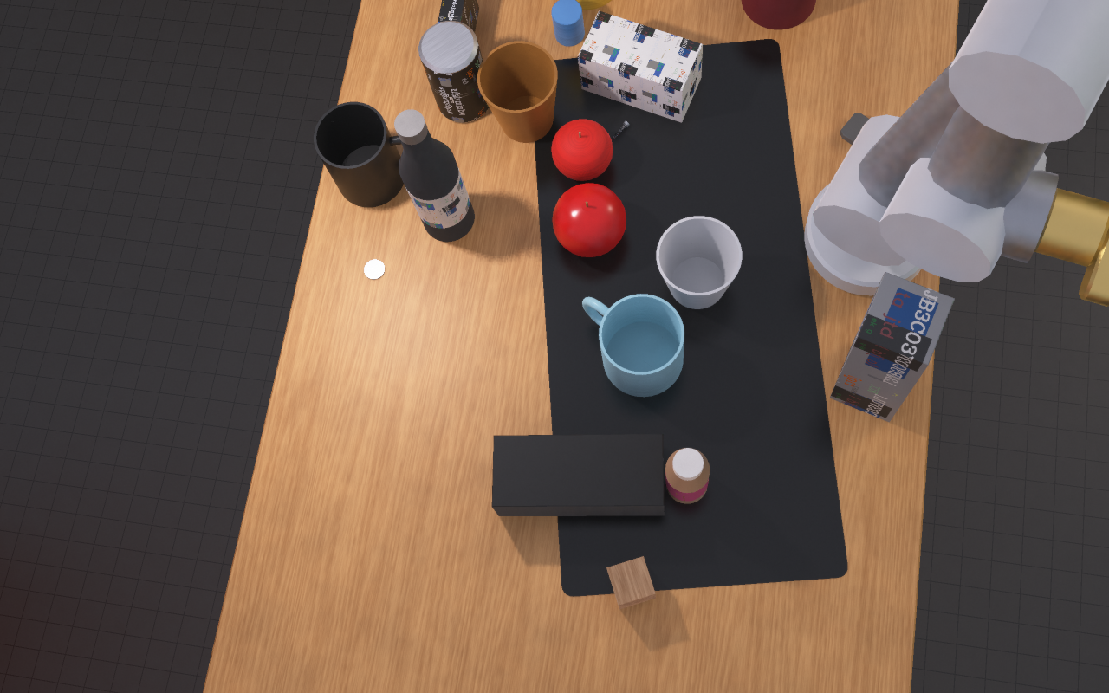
Camera distance of the bottle near (687, 476)?
a: 7.2 ft
b: 12.8 ft
c: 4.0 ft
c
So which is further, the box near (891, 346) or the coin near (374, 269)?
a: the box
b: the coin
b
Judging from the image, how far is the cup near (698, 260) from the box near (891, 346)?
a: 1.0 ft
b: 4.6 ft
c: 0.5 ft
d: 2.2 ft
a
the camera and the spot at pixel (145, 453) more than 3.9 ft apart?
a: No
b: Yes
b
Give me the direct distance from the coin near (374, 269) to the bottle near (687, 476).
a: 0.6 ft
b: 1.5 ft
c: 0.9 ft
b
distance camera the cup near (698, 260)
a: 2.3 ft
b: 4.6 ft
b
Depth comparison between the spot at pixel (911, 108) and the spot at pixel (677, 619): which is farther?
a: the spot at pixel (911, 108)
b: the spot at pixel (677, 619)
b
